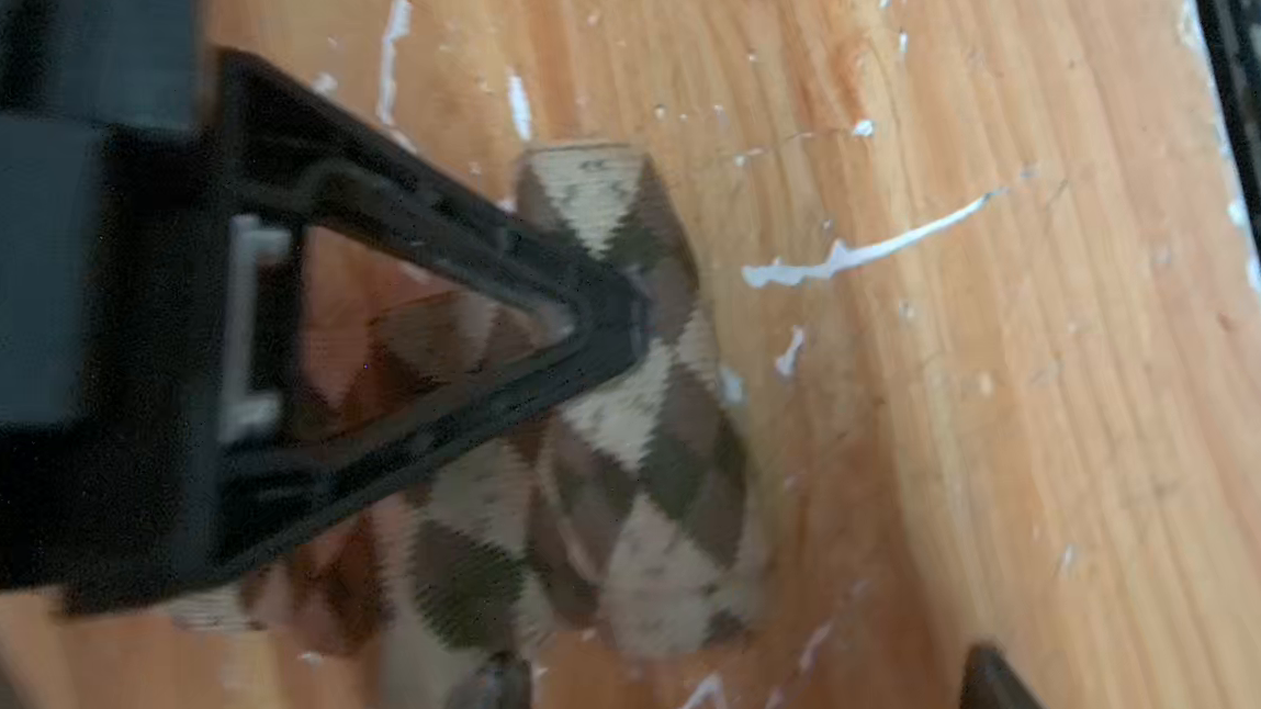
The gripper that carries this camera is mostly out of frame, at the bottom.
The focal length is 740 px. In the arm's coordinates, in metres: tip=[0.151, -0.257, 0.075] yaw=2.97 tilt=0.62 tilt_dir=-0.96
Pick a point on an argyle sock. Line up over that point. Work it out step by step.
Argyle sock: at (641, 474)
Spot straight below the gripper: (862, 520)
Error right in the image ~ -0.037 m
Error up in the image ~ 0.011 m
Image right, in the arm's axes = (cos(yaw), sin(yaw)) = (cos(2.97), sin(2.97)) = (-0.985, 0.171)
Image up, in the arm's axes = (-sin(yaw), cos(yaw)) = (-0.171, -0.985)
Move = error right * image right + error up * image up = -0.037 * (-0.985, 0.171) + 0.011 * (-0.171, -0.985) = (0.035, -0.017) m
Goal = tip + move = (0.151, -0.257) + (0.035, -0.017) = (0.186, -0.274) m
Distance to move = sqrt(0.035**2 + (-0.017)**2) = 0.039 m
Lined up before moving (within 0.02 m)? 0.039 >= 0.02, so no
